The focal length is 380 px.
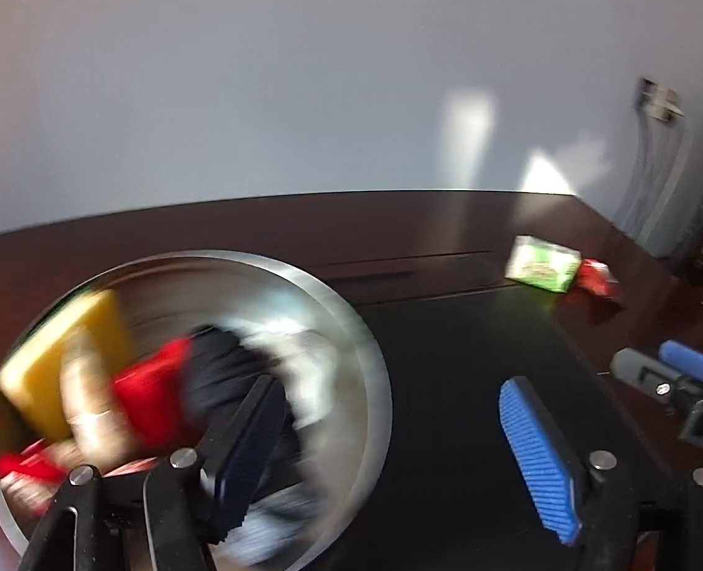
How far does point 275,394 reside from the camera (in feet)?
0.355

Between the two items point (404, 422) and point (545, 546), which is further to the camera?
point (404, 422)

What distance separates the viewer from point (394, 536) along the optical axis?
20.2 cm

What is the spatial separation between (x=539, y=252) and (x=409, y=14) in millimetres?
369

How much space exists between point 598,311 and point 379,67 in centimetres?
43.7

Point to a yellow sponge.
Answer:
(54, 356)

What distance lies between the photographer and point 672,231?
0.917 meters

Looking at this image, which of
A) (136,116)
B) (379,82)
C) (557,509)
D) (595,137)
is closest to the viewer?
(557,509)

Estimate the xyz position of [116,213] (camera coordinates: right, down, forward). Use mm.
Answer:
(-359, -106, 492)

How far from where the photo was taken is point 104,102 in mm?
391

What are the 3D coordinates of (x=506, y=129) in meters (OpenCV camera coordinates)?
(0.263, -0.271, 0.579)

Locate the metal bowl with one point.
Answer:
(352, 433)

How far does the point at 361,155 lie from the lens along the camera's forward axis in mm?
552

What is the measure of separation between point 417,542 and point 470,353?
183mm

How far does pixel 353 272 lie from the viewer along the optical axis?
42.0cm

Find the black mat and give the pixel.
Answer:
(480,413)

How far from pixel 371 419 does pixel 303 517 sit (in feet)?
0.218

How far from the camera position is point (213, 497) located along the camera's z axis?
69 mm

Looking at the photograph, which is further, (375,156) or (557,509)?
(375,156)

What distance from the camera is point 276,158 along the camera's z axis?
0.522 metres
